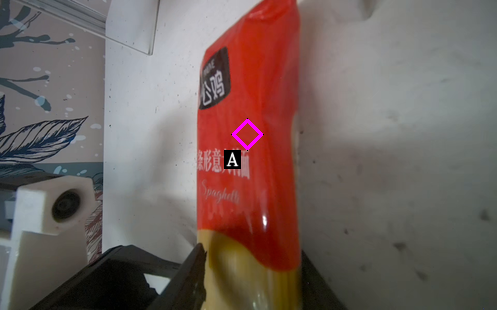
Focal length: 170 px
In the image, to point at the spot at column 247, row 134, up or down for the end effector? up
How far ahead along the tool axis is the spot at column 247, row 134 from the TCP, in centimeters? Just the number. 0.9
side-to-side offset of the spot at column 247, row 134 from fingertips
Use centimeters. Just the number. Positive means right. 0.1
